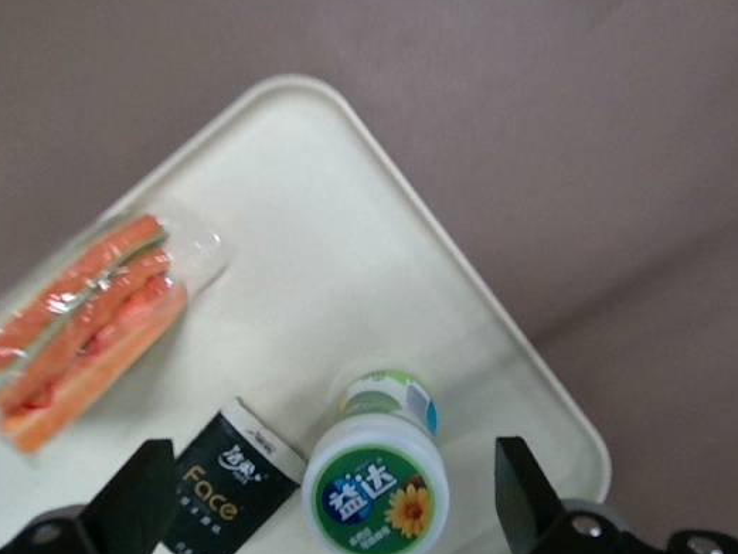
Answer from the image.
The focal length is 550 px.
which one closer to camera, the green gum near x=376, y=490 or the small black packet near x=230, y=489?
Going with the green gum.

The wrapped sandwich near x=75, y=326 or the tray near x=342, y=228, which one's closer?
The wrapped sandwich, I think.

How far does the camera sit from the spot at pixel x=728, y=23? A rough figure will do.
Roughly 10 inches from the viewpoint.

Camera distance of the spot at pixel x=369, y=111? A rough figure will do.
Approximately 10 inches.

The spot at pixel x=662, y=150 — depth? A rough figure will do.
Close to 10 inches.

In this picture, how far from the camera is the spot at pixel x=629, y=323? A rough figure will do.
Around 10 inches.

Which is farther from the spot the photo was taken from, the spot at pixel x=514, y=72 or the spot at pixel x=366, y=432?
It would be the spot at pixel x=514, y=72.

